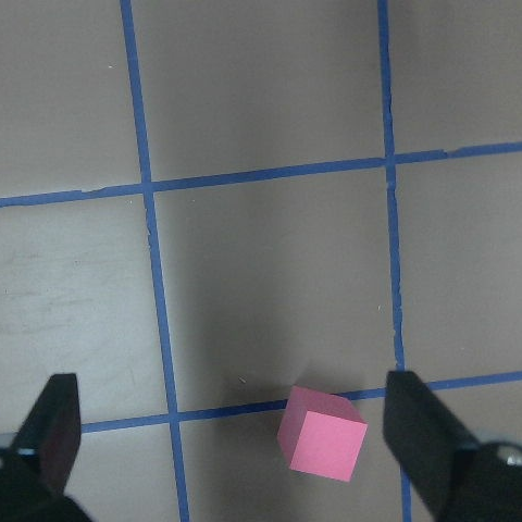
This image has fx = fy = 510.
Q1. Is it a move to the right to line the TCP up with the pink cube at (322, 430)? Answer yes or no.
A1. Yes.

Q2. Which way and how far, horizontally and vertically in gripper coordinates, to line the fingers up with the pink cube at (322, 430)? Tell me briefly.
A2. The gripper should go 101 millimeters right and 182 millimeters down.

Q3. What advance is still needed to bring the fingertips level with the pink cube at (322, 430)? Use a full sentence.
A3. Along the gripper's pointing direction, the pink cube at (322, 430) lies ahead of the fingertips by 285 millimeters.

